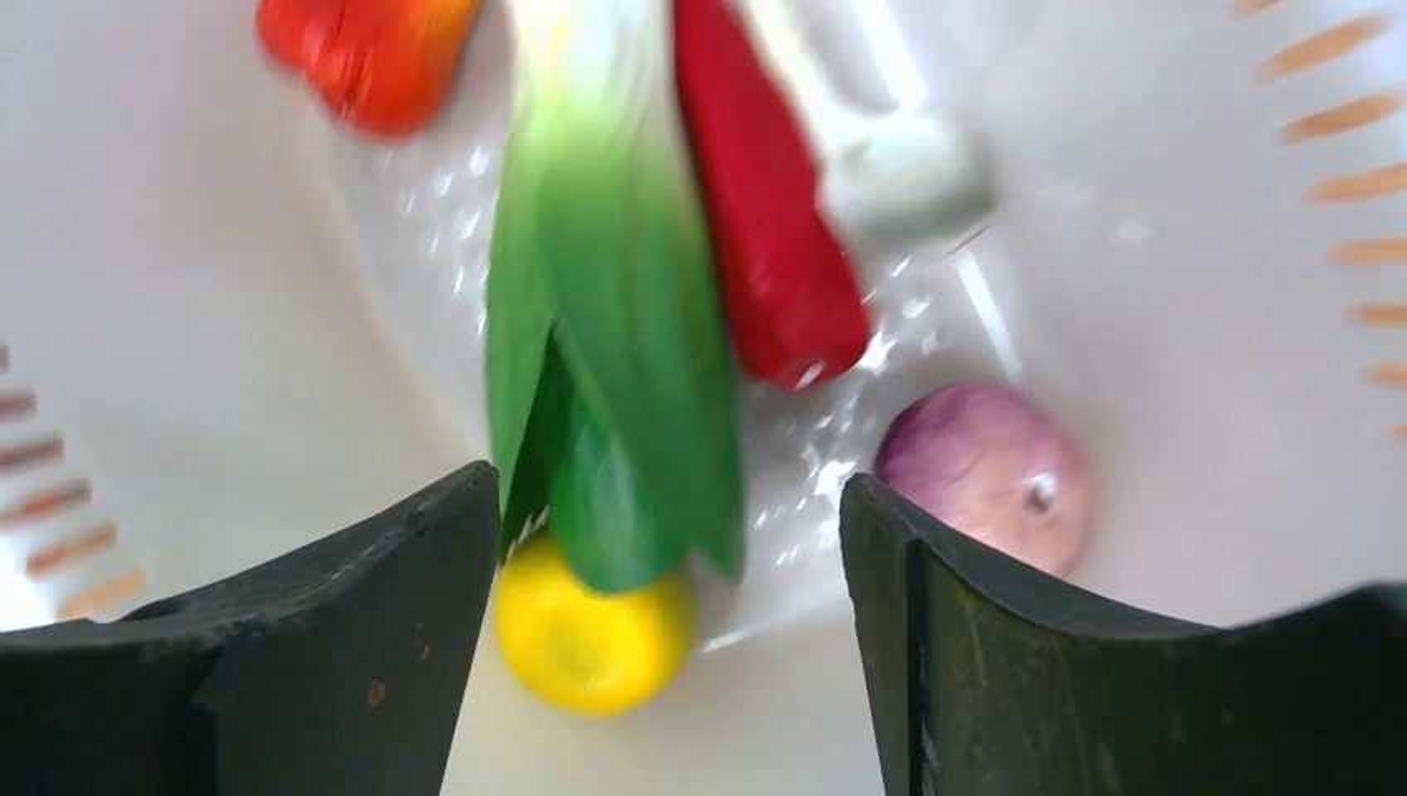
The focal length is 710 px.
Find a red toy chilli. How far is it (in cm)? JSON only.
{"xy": [767, 249], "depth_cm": 21.2}
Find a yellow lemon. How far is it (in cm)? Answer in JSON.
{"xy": [594, 637], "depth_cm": 23.2}
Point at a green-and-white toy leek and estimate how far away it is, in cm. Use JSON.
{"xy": [616, 365], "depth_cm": 19.7}
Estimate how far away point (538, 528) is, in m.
0.232
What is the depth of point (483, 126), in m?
0.268
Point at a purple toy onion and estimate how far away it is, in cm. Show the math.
Location: (988, 473)
Edge pixels: (899, 416), (1092, 513)
Size in the image = sqrt((1092 - 899)^2 + (513 - 416)^2) = 216 px
Physical size ≈ 6.3 cm
Distance = focal length * physical size / size in the image = 710 * 6.3 / 216 = 20.7 cm
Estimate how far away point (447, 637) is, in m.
0.119
